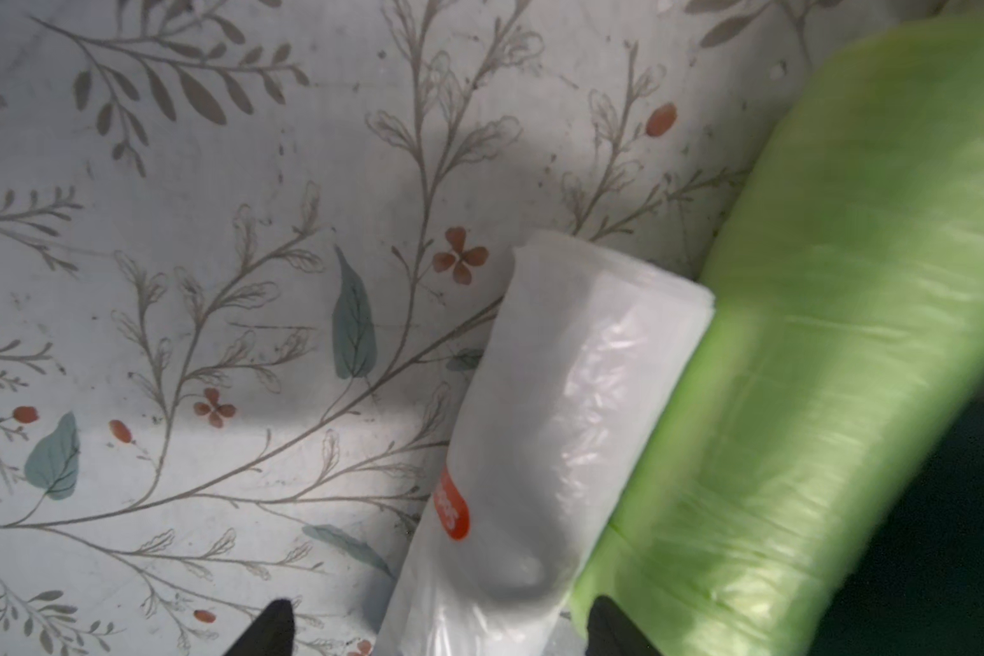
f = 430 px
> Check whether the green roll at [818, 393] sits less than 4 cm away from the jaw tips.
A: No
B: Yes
A: No
